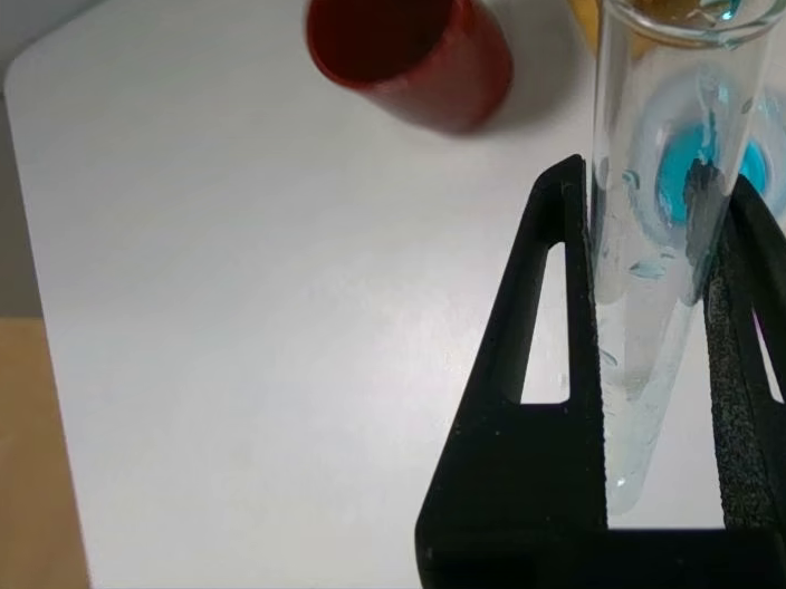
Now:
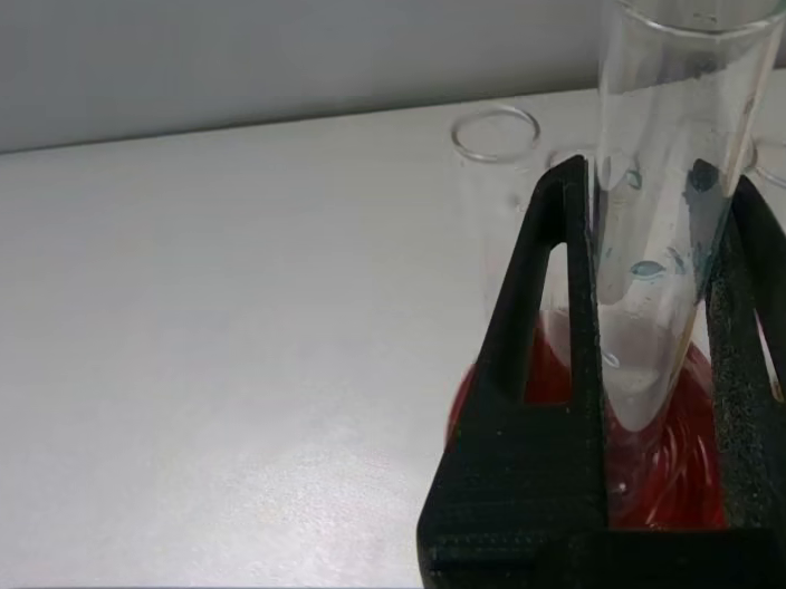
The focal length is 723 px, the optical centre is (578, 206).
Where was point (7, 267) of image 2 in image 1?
[81, 94]
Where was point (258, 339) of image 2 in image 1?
[241, 76]
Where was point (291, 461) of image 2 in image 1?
[284, 134]
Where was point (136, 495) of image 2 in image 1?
[206, 185]
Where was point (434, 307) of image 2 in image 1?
hidden
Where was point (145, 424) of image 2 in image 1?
[195, 147]
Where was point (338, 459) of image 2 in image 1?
[310, 123]
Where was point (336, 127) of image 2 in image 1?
out of view
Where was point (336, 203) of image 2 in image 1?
out of view
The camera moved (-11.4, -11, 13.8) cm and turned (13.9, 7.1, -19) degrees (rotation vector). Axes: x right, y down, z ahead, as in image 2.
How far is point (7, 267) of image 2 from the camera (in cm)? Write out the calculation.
Same point in image 1: (81, 94)
Lens distortion: too large to triangulate
Estimated depth: about 33.2 cm
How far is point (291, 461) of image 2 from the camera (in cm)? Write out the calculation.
Same point in image 1: (284, 134)
Lens distortion: small
Without the rotation = (284, 134) rotated by (-13.9, -7.1, 19) degrees = (192, 196)
Parallax in y = 196 - 461 = -265 px
Pixels from centre = 196 - 206 = -10 px
Depth = (focal length * move down - pixels from centre * move ahead) / parallax = (723 * (-11) - (-10) * 13.8) / (-265) = (-7953 - (-138)) / (-265) = -7815 / (-265) = 29.5 cm
